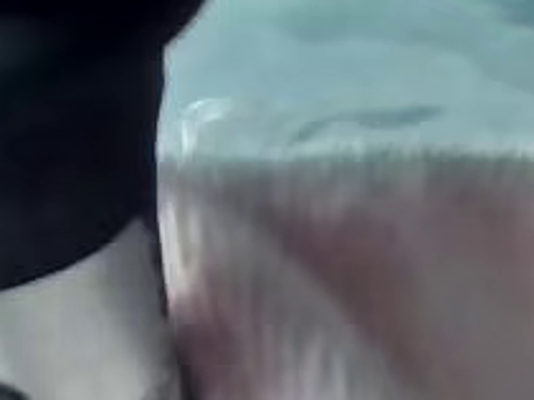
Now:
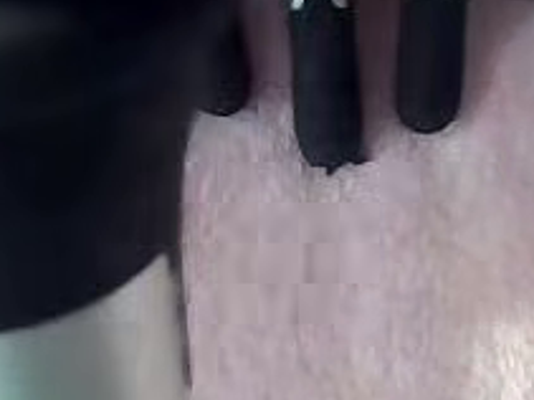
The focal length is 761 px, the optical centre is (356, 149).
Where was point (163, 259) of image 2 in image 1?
on the gripper
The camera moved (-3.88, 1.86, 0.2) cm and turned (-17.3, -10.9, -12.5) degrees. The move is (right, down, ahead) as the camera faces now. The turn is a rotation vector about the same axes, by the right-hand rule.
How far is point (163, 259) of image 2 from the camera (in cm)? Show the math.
Match in image 1: it moves with the camera, so can't triangulate
Estimated depth: about 6.4 cm
